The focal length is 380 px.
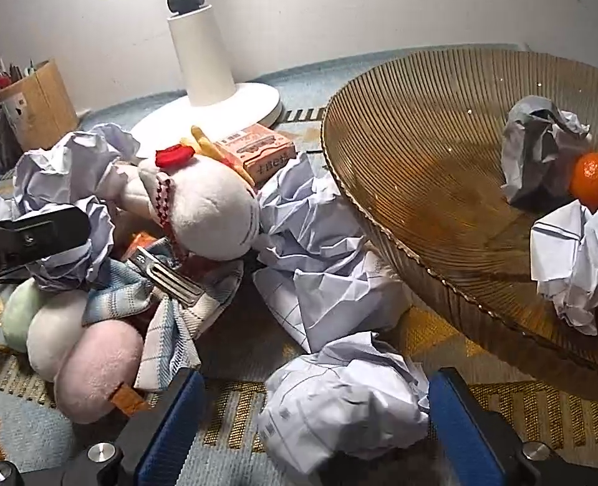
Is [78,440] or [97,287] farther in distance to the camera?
[97,287]

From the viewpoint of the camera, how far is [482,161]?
9.20 inches

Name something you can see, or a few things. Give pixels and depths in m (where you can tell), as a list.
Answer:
- small orange box (262,151): 0.263 m
- checked cloth (176,331): 0.153 m
- amber ribbed glass bowl (432,131)
- white plush doll (208,213): 0.138 m
- metal clip (164,274): 0.165 m

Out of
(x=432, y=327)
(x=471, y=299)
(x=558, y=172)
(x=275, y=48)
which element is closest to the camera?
(x=471, y=299)

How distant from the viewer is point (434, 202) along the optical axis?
0.215 metres

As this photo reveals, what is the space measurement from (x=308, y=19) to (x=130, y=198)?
283 millimetres

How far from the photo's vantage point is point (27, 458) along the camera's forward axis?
13.5cm

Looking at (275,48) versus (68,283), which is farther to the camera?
(275,48)

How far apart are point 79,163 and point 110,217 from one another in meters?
0.039

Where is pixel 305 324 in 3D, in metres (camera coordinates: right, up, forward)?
(0.003, -0.030, 0.143)

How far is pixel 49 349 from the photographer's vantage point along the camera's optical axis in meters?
0.155

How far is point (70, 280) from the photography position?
6.86 inches

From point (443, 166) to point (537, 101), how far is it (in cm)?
7.6

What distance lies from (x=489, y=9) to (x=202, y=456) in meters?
0.449

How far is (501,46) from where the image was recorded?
0.339 meters

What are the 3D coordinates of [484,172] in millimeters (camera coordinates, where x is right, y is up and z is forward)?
(121, 48, 229)

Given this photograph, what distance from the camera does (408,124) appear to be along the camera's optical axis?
0.729 feet

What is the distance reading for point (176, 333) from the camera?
0.499 ft
